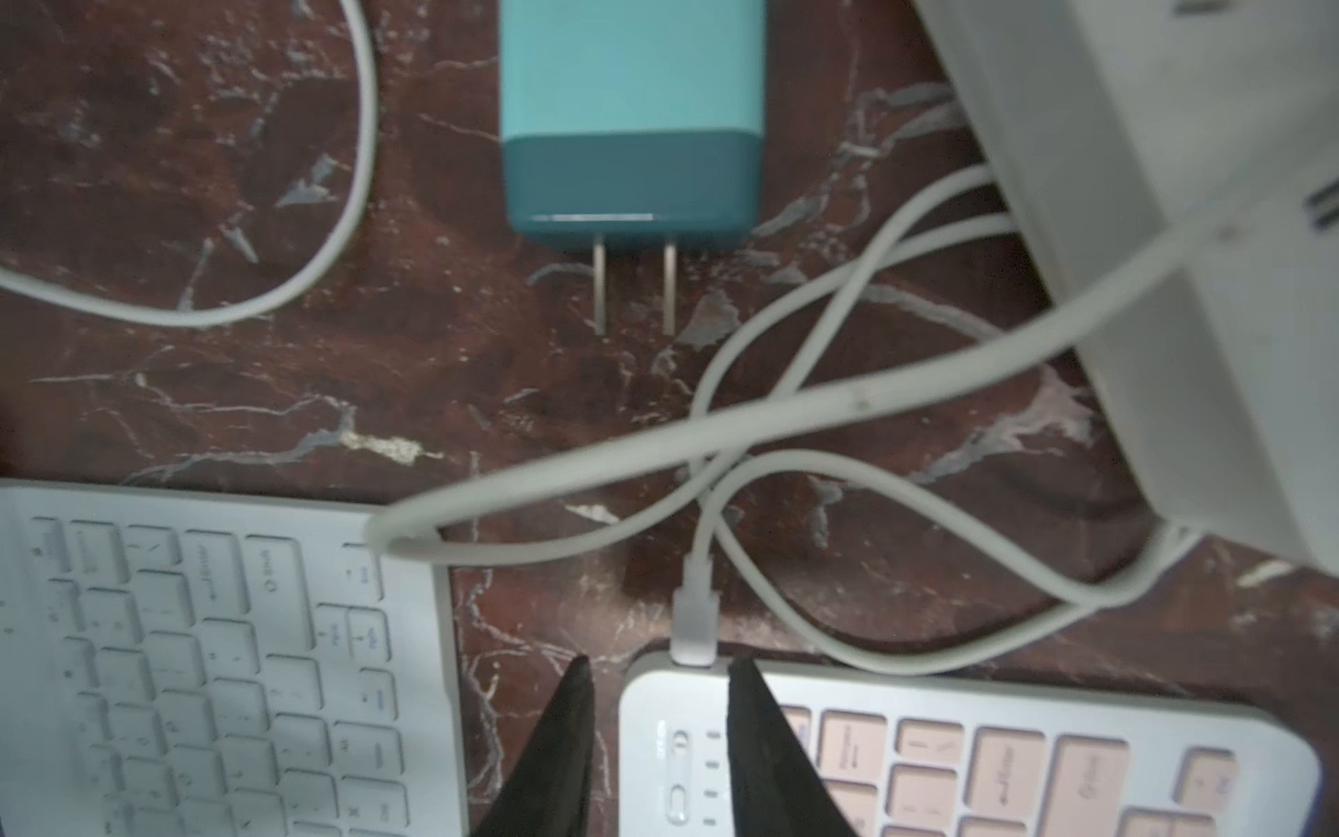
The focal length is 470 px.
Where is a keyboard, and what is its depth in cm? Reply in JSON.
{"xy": [230, 692], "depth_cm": 12.7}
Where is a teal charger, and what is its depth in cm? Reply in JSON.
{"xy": [630, 79], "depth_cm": 7.0}
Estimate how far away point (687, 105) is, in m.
0.07
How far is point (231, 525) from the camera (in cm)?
11.7
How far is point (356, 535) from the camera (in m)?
0.11
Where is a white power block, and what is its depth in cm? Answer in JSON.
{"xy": [1127, 100], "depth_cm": 6.1}
